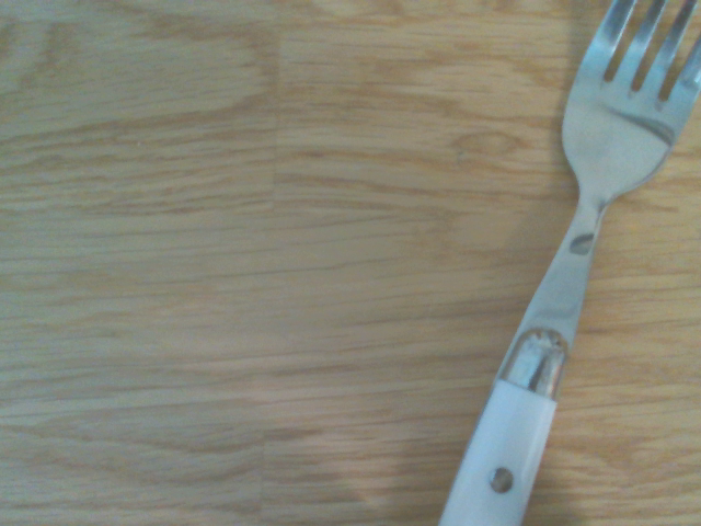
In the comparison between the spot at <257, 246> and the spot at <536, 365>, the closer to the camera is the spot at <536, 365>.
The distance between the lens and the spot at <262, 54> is 16.6 centimetres.
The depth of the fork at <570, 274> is 14.7 centimetres.
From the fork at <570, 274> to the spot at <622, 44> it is 5.9 centimetres.
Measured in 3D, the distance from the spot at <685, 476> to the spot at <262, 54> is 13.8 centimetres.
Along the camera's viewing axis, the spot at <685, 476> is 14.5 centimetres out.
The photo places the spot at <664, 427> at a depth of 14.7 centimetres.
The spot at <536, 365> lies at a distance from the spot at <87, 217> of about 11.0 centimetres.
